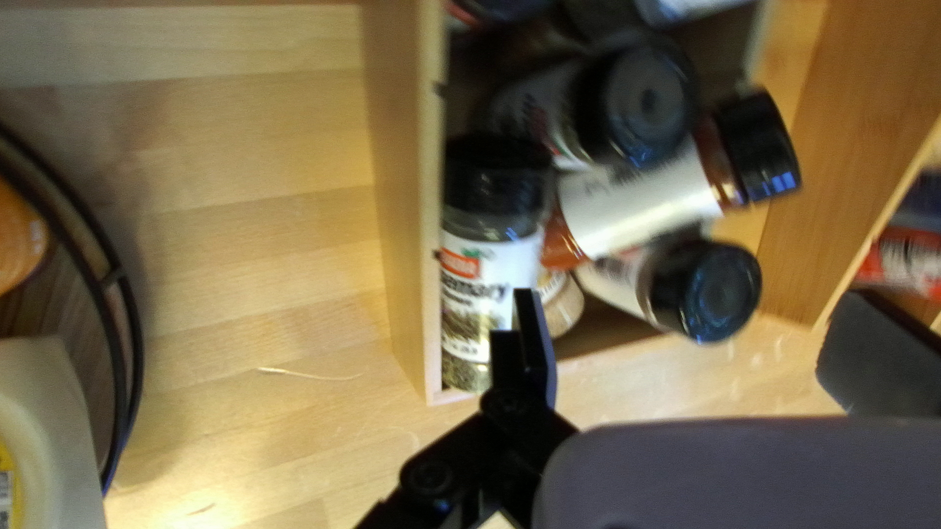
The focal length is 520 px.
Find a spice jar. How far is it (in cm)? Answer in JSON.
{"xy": [684, 283], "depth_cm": 20.3}
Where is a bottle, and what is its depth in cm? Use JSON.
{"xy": [498, 168], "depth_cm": 18.4}
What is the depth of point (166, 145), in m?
0.230
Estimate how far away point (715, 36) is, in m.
0.218
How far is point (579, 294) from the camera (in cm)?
27.0
